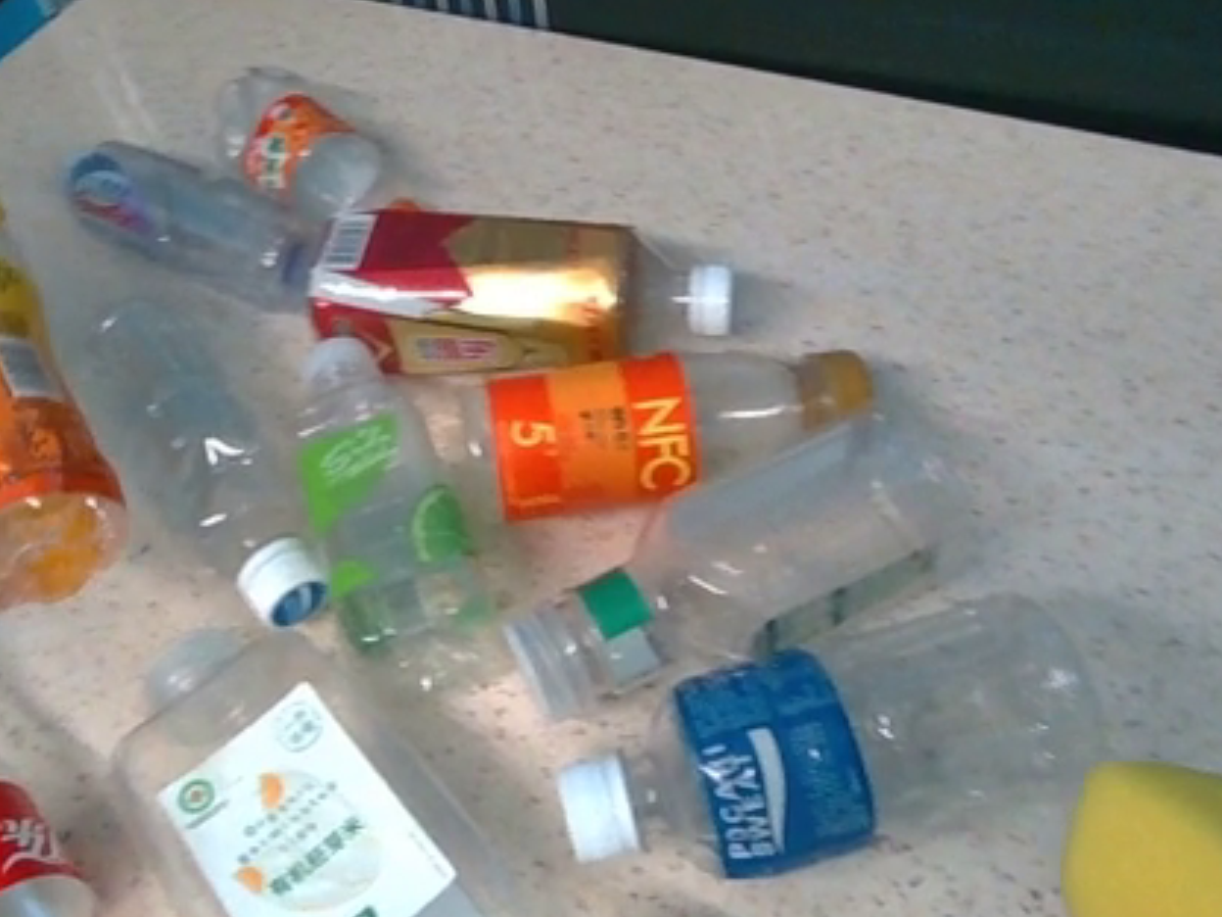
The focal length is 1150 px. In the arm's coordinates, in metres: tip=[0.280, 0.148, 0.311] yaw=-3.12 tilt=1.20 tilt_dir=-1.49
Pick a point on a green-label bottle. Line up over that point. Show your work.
Green-label bottle: pixel (386, 504)
Going straight down, the gripper lands: below the picture
Gap right in the picture ≈ -0.076 m
Gap up in the picture ≈ 0.220 m
Picture right, in the arm's axes = (cos(yaw), sin(yaw)) = (cos(-3.12), sin(-3.12)) = (-1.000, -0.022)
Picture up, in the arm's axes = (-sin(yaw), cos(yaw)) = (0.022, -1.000)
Move = gap right · picture right + gap up · picture up = -0.076 · (-1.000, -0.022) + 0.220 · (0.022, -1.000) = (0.081, -0.218) m
Goal = tip + move = (0.280, 0.148) + (0.081, -0.218) = (0.361, -0.070) m
Distance to move = √(0.081² + (-0.218)²) = 0.233 m
Lined up already (within 0.02 m)? 0.233 ≥ 0.02, so no
